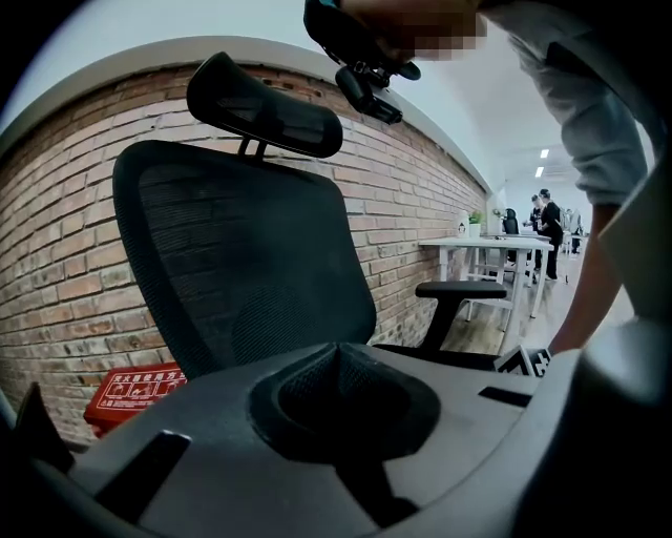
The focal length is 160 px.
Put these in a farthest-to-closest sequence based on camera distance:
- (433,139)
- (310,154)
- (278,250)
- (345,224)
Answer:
(433,139) > (345,224) > (310,154) > (278,250)

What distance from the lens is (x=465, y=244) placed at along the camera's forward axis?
62.4cm

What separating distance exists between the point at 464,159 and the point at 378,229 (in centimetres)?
147.3

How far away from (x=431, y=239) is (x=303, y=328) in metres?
1.015

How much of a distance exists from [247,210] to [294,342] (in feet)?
0.854

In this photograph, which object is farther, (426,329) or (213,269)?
(426,329)

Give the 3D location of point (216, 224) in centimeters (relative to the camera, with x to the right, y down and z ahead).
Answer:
(-19.7, -6.9, 22.0)

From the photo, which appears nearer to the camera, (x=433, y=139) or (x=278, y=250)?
(x=278, y=250)

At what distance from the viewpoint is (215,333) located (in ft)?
0.573

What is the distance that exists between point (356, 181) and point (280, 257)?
0.480 metres

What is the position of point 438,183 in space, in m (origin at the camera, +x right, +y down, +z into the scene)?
(0.781, -0.635, 1.003)

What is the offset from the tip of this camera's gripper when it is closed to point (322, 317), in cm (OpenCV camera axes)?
(-3.7, 6.0, 22.4)

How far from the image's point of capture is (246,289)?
0.760 ft

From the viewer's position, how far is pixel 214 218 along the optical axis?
21.9cm

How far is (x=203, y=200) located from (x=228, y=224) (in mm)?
61

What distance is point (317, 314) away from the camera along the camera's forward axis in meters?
0.326

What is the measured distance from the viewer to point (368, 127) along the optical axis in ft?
1.979

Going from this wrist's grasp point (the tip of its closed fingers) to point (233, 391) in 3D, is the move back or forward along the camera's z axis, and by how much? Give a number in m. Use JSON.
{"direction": "back", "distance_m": 0.061}

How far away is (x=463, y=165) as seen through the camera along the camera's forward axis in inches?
50.38

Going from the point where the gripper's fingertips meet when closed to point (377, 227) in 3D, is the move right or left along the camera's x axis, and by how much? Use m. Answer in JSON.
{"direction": "right", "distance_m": 0.175}

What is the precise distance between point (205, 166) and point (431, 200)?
3.883ft

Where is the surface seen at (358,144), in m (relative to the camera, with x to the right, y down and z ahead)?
(0.097, -0.530, 0.583)

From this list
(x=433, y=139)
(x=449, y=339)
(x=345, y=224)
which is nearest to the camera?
(x=345, y=224)

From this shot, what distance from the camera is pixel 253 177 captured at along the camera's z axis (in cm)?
29.1

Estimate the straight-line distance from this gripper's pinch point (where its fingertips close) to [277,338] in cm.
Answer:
18.1

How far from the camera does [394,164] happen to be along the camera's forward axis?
712mm

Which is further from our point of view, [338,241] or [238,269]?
[338,241]
